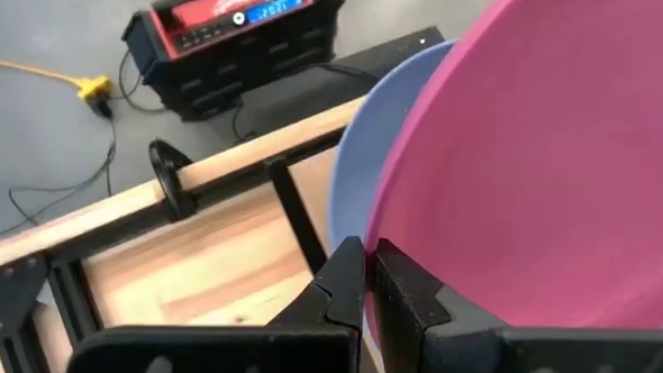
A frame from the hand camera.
(1) Please report the distance between the lens and the spot at 27,73.
Options: 0.565 m | 0.128 m | 0.269 m | 1.187 m
Solution: 1.187 m
(2) Work out how far the spot at 27,73 is from the blue plate seen at 371,155.
Options: 3.203 m | 1.458 m | 15.454 m | 7.036 m
Solution: 1.458 m
(3) Which one's nearer, the blue plate seen at 371,155 or the spot at 609,96?
Options: the spot at 609,96 | the blue plate seen at 371,155
Solution: the spot at 609,96
(4) How far from the camera would you say the spot at 451,15 is?
Options: 1.340 m | 4.327 m | 2.408 m
Solution: 1.340 m
(5) depth of the spot at 121,58
Options: 0.510 m | 0.788 m | 1.216 m
Solution: 1.216 m
(6) Can you measure the spot at 609,96 to the spot at 451,15?
Options: 5.828 m | 1.412 m | 2.869 m
Solution: 1.412 m
(7) What depth would a depth sensor at the camera report for the spot at 229,183?
Options: 0.350 m | 0.187 m | 0.100 m
Solution: 0.350 m
